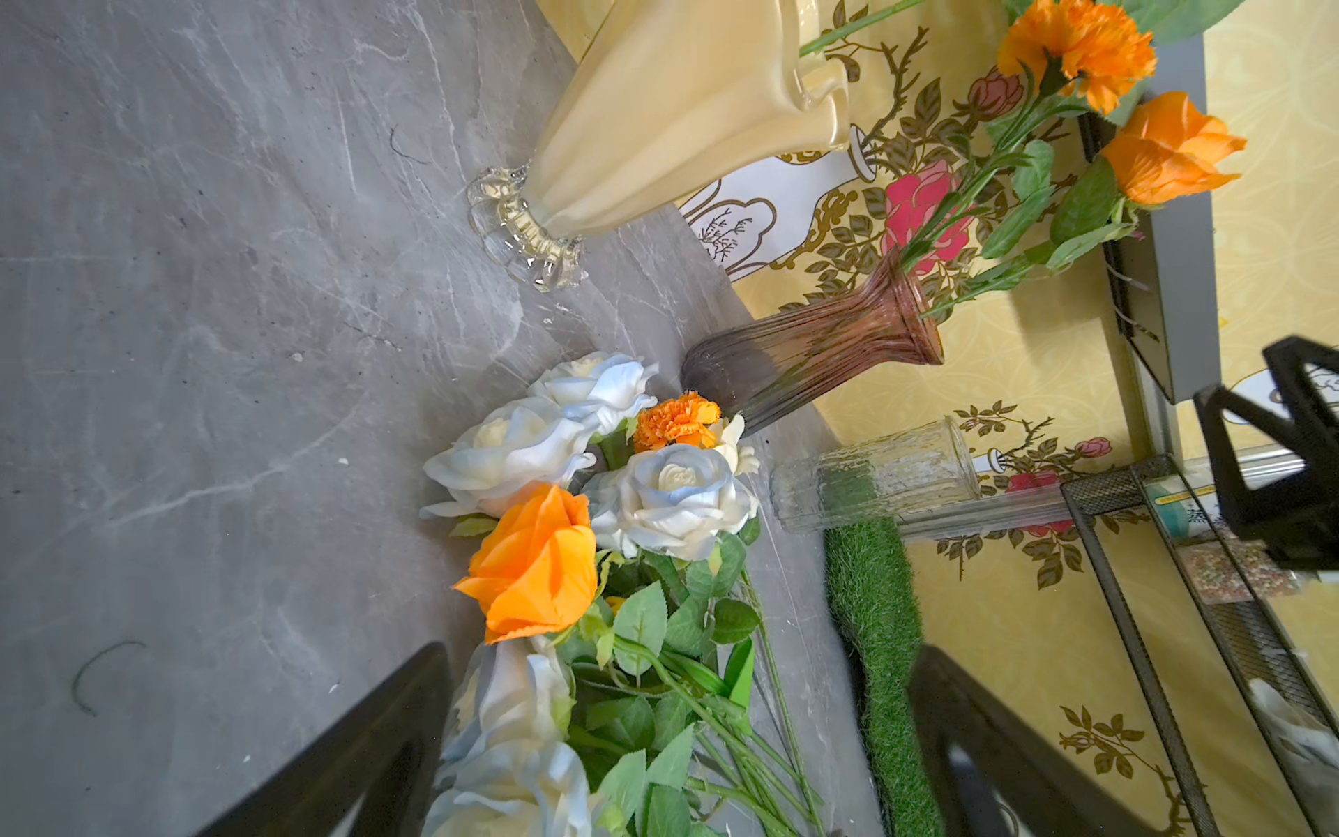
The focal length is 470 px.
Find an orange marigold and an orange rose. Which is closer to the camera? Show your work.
Orange marigold: at (1085, 33), depth ≈ 24.3 cm
Orange rose: at (532, 582), depth ≈ 19.6 cm
Comparison: 19.6 < 24.3
Answer: orange rose
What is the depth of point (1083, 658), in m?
0.673
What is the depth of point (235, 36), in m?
0.240
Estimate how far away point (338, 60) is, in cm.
28.2
